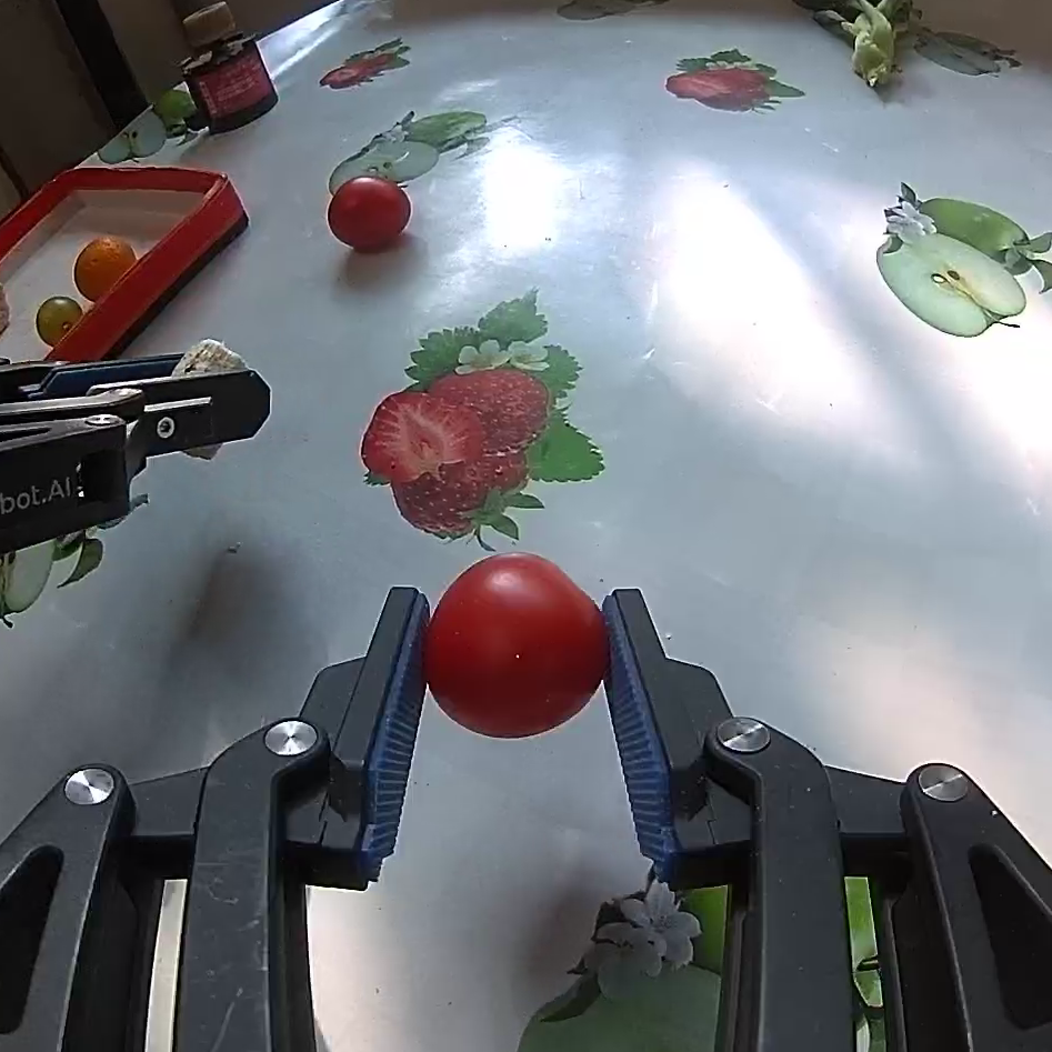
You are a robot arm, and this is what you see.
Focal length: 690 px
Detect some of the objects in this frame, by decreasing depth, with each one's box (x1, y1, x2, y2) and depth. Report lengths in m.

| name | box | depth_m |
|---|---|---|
| dark glass bottle | [182, 2, 278, 133] | 0.400 |
| orange fruit | [73, 236, 137, 302] | 0.285 |
| green tomato | [34, 295, 83, 347] | 0.274 |

